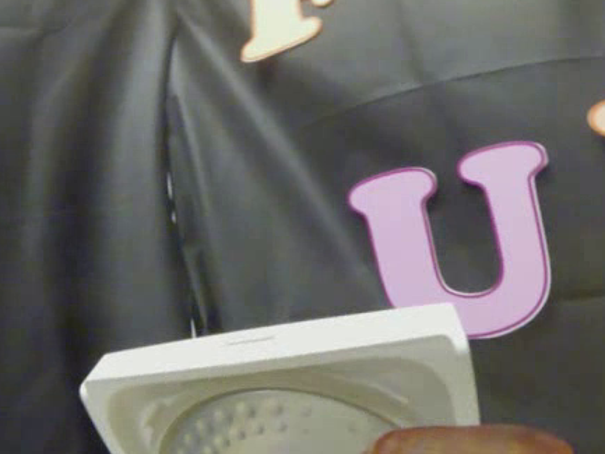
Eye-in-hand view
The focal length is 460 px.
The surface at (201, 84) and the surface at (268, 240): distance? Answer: roughly 373 mm
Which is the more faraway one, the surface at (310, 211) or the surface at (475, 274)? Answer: the surface at (310, 211)
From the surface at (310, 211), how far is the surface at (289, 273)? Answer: roughly 112 mm
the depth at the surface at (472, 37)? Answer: roughly 588 mm
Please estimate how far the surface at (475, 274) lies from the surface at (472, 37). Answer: roughly 408 mm
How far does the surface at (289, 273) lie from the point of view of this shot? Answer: roughly 688 mm
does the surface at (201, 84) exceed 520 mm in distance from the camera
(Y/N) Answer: Y
